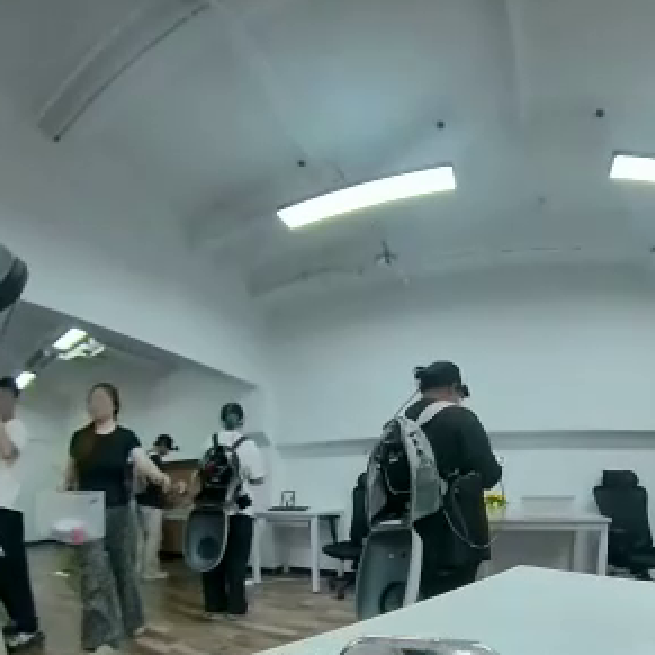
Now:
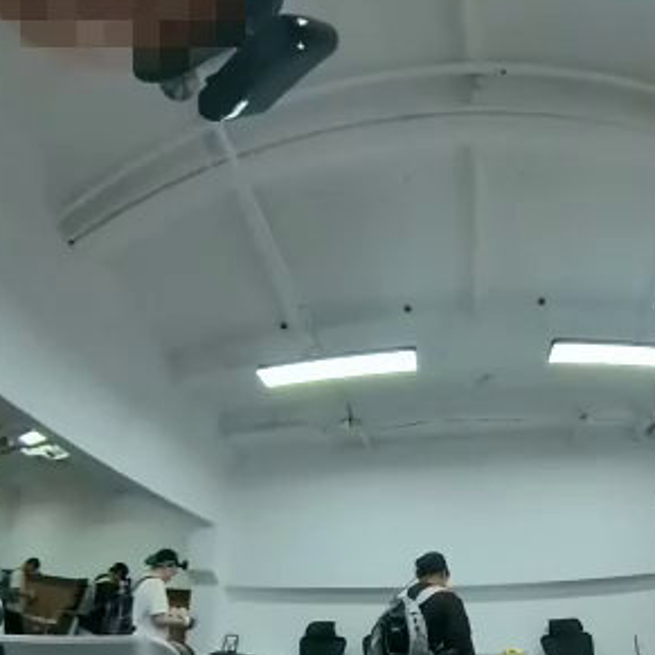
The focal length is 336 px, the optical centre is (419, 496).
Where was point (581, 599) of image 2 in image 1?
[639, 452]
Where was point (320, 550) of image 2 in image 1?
[367, 399]
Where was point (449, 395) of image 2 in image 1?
[495, 221]
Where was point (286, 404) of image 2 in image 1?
[316, 249]
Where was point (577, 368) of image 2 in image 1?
[644, 187]
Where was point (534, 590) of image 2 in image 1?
[589, 439]
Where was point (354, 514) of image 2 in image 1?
[399, 360]
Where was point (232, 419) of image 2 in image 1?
[261, 276]
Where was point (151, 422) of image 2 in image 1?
[178, 290]
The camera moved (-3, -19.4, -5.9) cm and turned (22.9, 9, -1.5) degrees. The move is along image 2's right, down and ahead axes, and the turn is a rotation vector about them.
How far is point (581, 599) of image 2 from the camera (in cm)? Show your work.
In image 1: (639, 452)
Lens distortion: too large to triangulate
Depth: about 290.6 cm
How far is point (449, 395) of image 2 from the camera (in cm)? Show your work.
In image 1: (495, 221)
Lens distortion: too large to triangulate
Depth: about 324.5 cm
